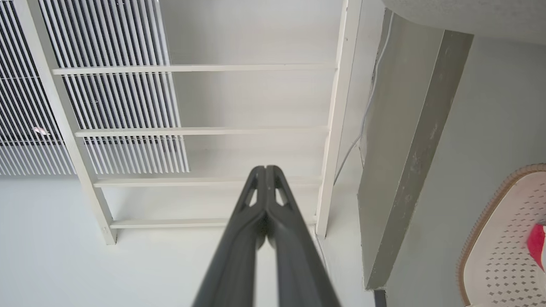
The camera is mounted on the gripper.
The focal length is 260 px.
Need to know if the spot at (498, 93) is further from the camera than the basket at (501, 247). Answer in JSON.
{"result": true}
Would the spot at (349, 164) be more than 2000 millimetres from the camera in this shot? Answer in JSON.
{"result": false}
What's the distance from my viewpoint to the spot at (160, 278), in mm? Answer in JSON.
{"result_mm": 944}
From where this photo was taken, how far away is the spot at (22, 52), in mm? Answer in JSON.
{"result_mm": 755}
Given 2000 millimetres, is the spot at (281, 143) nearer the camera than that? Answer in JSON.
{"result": true}
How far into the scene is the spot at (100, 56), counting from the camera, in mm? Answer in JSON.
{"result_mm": 692}
